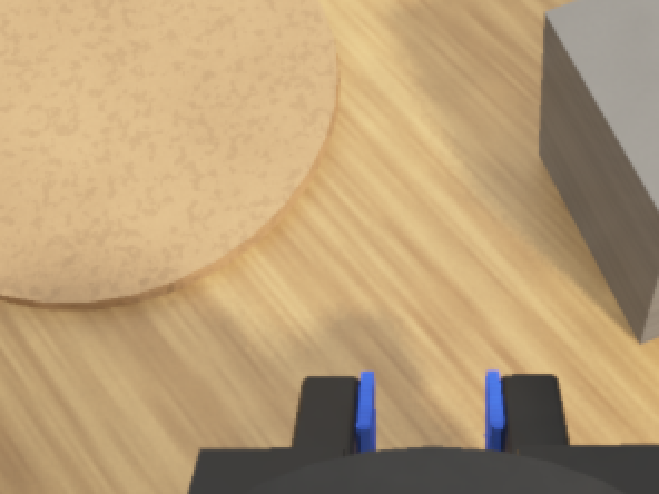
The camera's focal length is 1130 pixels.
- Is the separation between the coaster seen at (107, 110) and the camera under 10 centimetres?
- no
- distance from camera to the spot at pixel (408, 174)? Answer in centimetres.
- That's 24.1 centimetres.
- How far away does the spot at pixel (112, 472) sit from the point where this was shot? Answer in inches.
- 8.7 inches, roughly.
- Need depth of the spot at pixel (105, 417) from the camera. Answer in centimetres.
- 22.6 centimetres or so.
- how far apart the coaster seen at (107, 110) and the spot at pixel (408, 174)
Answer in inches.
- About 2.7 inches.
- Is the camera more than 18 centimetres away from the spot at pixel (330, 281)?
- yes
